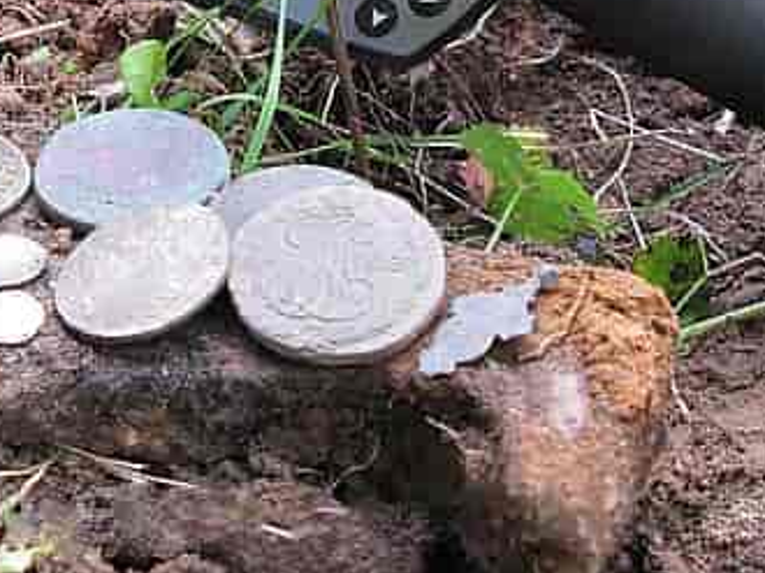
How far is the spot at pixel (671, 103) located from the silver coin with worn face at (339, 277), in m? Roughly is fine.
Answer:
0.16 m
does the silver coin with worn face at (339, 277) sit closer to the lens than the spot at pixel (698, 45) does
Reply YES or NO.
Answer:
YES
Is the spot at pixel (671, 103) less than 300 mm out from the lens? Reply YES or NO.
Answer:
NO
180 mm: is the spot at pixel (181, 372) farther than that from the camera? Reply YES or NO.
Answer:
YES
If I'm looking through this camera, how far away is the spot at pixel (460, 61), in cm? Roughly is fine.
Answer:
57 cm
